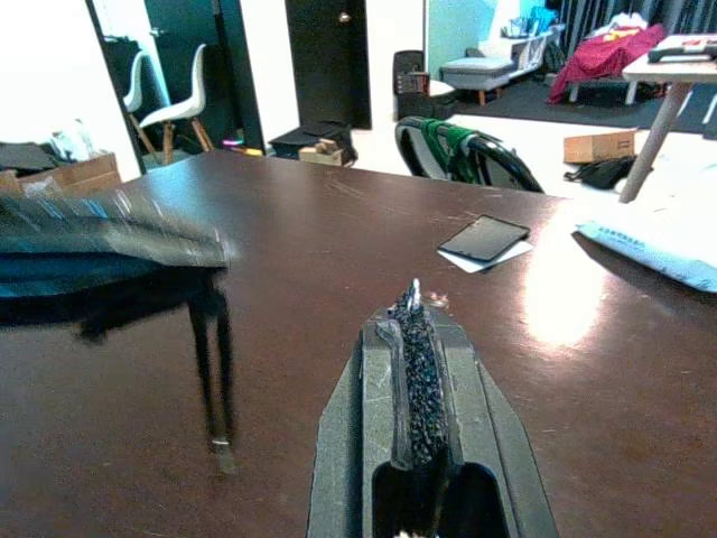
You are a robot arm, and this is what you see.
### Say which is more distant from the camera: point (555,345) or point (704,447).
Point (555,345).

### What is the Euclidean distance between point (555,345) and point (566,209)?
Around 9.6 inches.

### Could you estimate how far point (375,480) is from the camera?
Around 2.6 inches.

